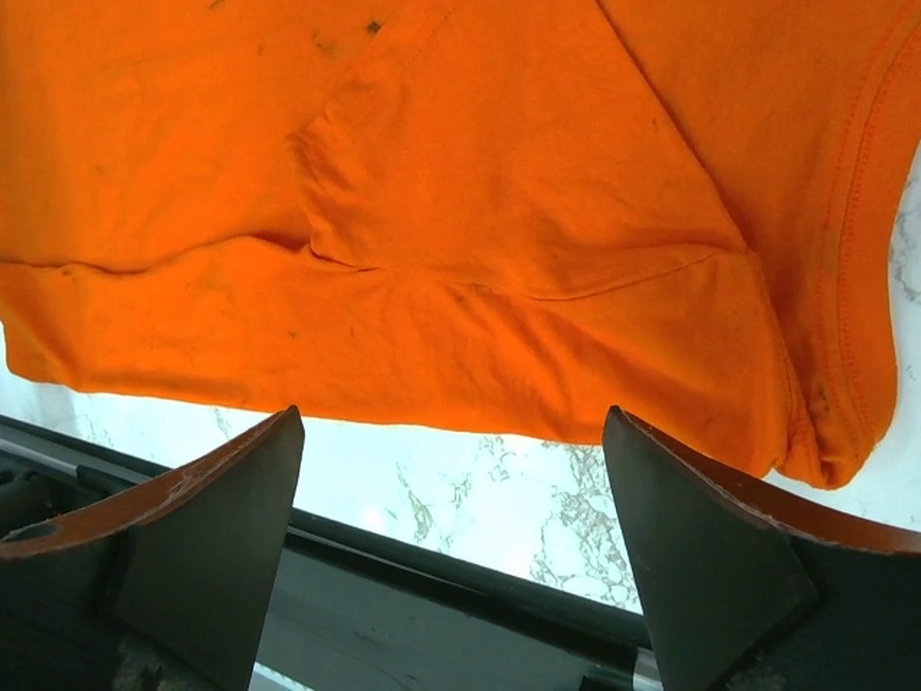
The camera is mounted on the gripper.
**Question:** Measure how far the orange cloth located at 551,212 is from the gripper's fingertips. Use cm. A rough figure will do.
**Answer:** 13

